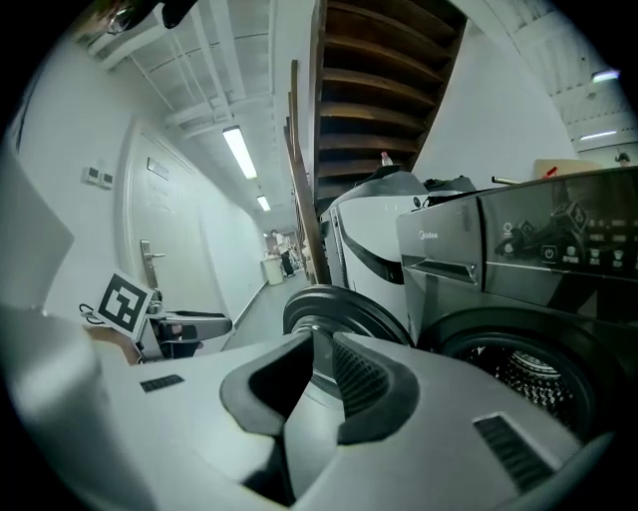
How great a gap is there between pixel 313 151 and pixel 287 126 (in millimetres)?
853

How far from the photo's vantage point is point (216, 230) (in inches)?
81.09

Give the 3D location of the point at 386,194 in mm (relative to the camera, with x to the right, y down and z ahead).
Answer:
(292, -288, 618)

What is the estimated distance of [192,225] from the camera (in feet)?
4.741

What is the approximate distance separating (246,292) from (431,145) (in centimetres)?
363.0

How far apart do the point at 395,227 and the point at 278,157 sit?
9.207 ft

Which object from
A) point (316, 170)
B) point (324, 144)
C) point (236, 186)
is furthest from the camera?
point (236, 186)

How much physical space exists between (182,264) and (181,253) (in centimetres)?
12.4

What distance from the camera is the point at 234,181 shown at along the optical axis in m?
2.904

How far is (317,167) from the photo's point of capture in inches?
52.12

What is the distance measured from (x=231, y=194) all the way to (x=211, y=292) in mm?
2331

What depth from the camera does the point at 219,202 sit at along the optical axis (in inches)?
89.87

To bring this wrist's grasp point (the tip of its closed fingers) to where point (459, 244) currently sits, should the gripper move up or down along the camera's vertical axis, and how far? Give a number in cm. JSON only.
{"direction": "up", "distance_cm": 7.5}

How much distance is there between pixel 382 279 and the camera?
0.657 meters

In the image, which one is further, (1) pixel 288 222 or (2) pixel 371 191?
(1) pixel 288 222

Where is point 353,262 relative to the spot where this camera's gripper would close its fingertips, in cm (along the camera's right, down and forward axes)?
(17.6, -2.7, 67.5)

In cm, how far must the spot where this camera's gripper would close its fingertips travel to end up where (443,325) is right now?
29.7

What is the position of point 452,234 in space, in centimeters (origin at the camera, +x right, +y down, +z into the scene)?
(21.5, -4.0, 20.0)

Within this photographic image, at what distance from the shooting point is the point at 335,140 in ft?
3.889

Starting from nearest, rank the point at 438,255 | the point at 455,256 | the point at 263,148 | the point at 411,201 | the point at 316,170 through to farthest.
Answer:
1. the point at 455,256
2. the point at 438,255
3. the point at 411,201
4. the point at 316,170
5. the point at 263,148

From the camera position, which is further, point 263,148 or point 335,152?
point 263,148

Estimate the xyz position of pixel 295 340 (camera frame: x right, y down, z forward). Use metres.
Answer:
(-0.016, 0.052, 0.087)

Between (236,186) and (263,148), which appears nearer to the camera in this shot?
(263,148)

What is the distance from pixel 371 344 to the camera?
0.263 feet

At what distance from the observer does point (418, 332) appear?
0.326 metres

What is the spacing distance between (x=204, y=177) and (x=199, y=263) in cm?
139.0

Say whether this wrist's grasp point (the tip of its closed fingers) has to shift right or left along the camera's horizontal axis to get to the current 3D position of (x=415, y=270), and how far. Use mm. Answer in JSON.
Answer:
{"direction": "right", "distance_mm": 221}
